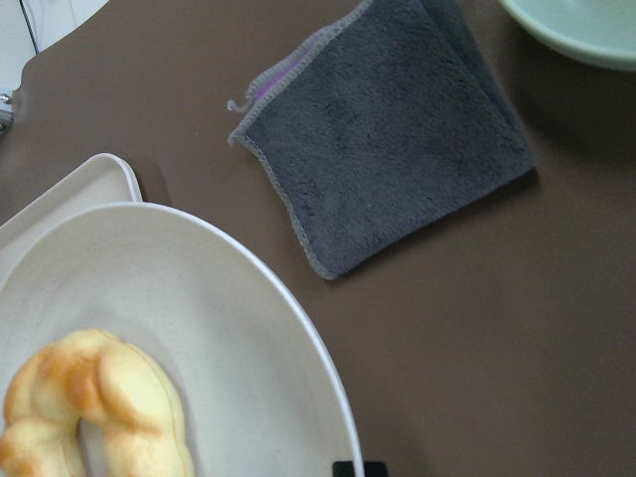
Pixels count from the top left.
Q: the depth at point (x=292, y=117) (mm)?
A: 272 millimeters.
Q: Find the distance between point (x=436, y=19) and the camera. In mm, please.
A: 235 millimeters.
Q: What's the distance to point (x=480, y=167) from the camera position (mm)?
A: 220 millimeters.
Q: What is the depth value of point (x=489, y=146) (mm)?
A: 218 millimeters.
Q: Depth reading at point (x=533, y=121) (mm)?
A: 214 millimeters.
